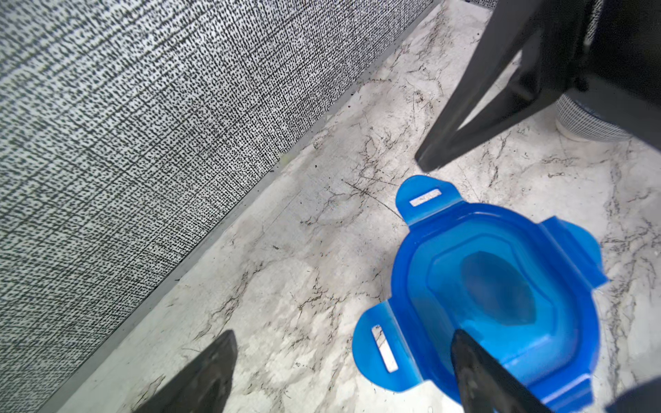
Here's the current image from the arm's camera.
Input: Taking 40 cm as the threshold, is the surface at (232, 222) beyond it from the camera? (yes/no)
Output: No
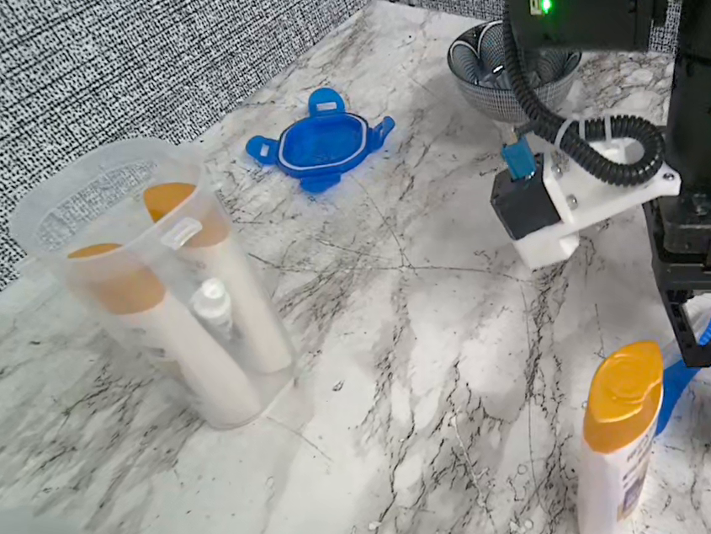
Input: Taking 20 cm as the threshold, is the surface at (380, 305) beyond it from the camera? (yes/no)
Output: Yes
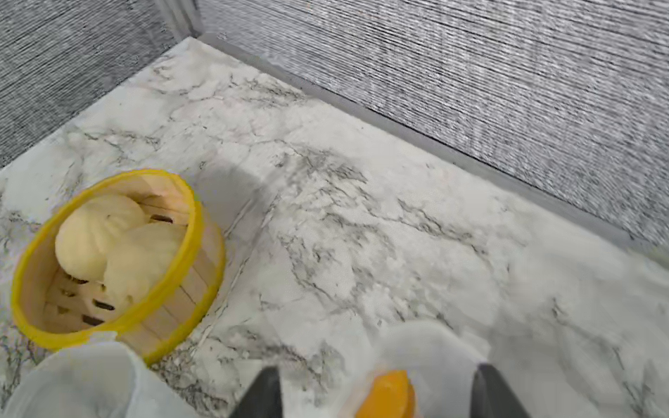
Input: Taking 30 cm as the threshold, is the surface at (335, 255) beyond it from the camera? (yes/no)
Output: Yes
